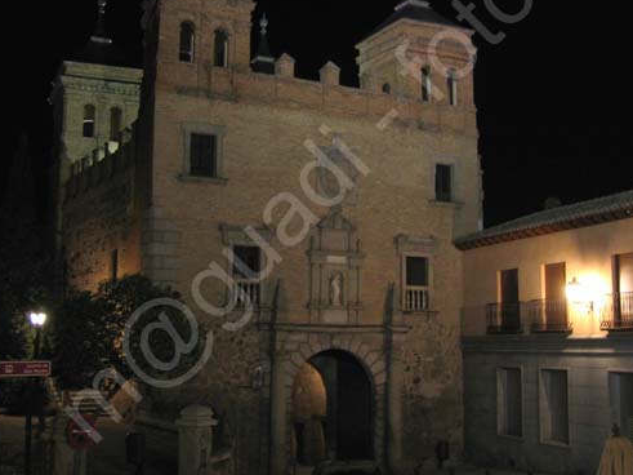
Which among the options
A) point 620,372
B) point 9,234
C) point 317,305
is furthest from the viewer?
point 9,234

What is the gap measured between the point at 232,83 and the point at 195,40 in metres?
1.71

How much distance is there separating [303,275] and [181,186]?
185 inches

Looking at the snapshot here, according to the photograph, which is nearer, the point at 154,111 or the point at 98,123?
the point at 154,111

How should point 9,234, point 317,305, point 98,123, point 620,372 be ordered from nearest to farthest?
point 620,372, point 317,305, point 98,123, point 9,234

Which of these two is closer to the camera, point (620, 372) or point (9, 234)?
point (620, 372)

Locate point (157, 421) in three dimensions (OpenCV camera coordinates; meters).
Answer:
(-3.67, 4.25, 20.50)

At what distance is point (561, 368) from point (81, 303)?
1330 cm

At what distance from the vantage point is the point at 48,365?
48.1ft

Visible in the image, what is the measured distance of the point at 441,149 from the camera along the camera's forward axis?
30.0 metres

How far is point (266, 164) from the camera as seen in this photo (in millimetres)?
27058

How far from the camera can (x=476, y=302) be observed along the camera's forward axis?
95.3 feet

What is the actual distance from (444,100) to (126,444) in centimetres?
1699

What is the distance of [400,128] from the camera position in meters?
29.3

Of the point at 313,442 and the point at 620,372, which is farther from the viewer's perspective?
the point at 313,442

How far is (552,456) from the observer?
2477 centimetres

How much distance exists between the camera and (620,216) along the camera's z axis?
2264 cm

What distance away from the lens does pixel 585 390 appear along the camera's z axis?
23681 millimetres

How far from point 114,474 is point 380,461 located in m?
11.4

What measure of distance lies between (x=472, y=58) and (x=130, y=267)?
13831 millimetres

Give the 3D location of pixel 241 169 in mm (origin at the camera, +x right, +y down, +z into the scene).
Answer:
(-2270, -2056, 26658)

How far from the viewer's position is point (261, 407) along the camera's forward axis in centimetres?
2628

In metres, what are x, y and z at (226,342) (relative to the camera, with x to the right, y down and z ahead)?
(-2.64, 3.07, 25.80)
